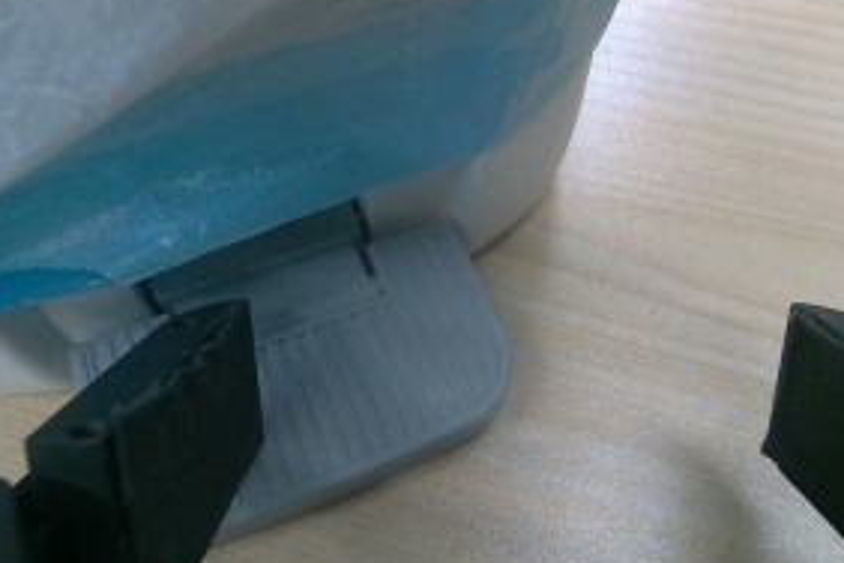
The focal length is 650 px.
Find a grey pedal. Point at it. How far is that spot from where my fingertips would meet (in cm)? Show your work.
Where the fingertips would meet: pixel (508, 328), depth ≈ 11.2 cm
Grey pedal: pixel (384, 366), depth ≈ 11.3 cm
Ahead = object depth - fingertip depth = 11.3 - 11.2 = 0.1 cm
Right of the fingertips ≈ -2.1 cm
Down from the fingertips ≈ 0.7 cm
Total distance = √(ahead² + right² + down²) = √(0.1² + (-2.1)² + 0.7²) = 2.2 cm
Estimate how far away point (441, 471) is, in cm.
11.3
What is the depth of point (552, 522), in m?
0.11
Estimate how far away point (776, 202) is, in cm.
15.0
